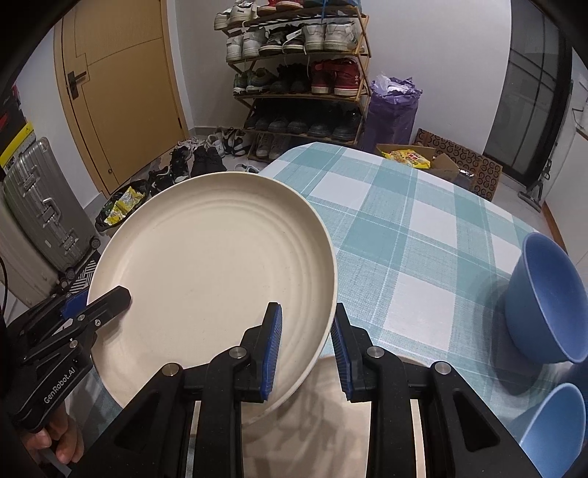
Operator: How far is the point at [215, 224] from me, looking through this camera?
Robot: 0.171 m
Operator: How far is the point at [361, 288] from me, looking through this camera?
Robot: 0.228 m
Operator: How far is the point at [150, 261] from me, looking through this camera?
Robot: 0.158 m
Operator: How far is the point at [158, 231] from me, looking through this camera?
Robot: 0.169 m
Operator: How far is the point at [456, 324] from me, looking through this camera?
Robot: 0.194 m
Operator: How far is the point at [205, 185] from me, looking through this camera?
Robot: 0.178 m
